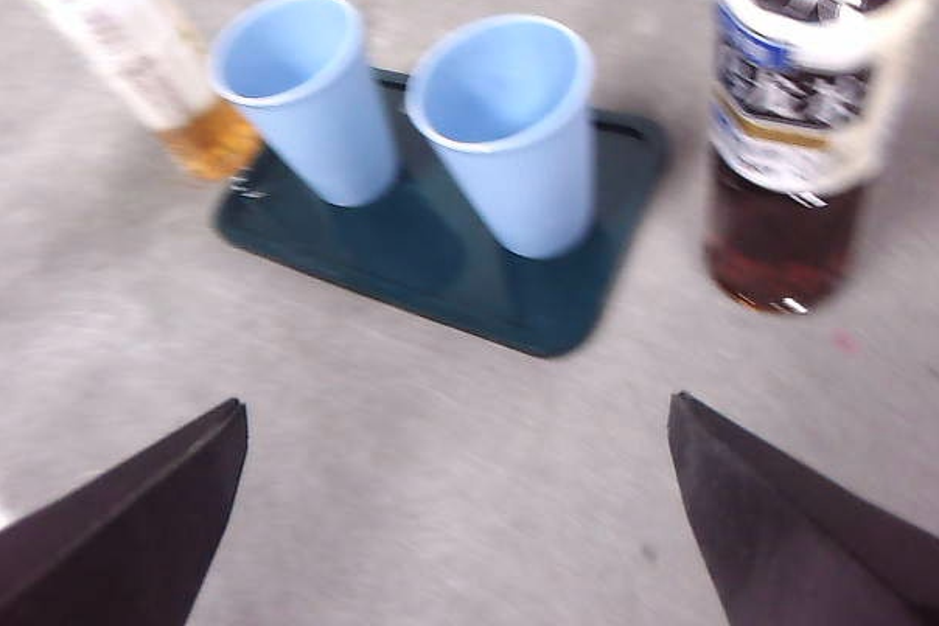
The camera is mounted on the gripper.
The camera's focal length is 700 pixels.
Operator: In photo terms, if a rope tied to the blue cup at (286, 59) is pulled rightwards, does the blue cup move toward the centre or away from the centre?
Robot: Toward the centre.
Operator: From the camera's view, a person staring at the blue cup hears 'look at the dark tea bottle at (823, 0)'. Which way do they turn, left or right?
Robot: Right.
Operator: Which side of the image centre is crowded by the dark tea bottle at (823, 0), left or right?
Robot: Right.
